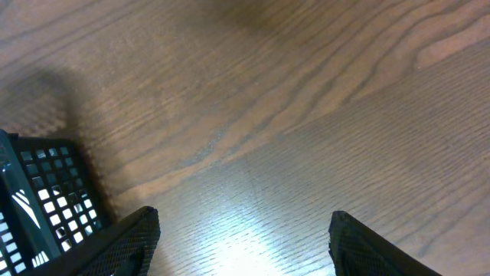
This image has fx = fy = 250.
What left-right shift would put the TCP in line with the black basket at (53, 214)? Round it. Answer in a sentence. Answer: The off-center distance of the black basket at (53, 214) from the gripper centerline is 17 cm left.
How far forward, along the gripper's axis, is the black basket at (53, 214) from the tips of the jaws? Round it. Answer in a sentence. Answer: For the fingertips to be even with the black basket at (53, 214), the arm must advance 9 cm.
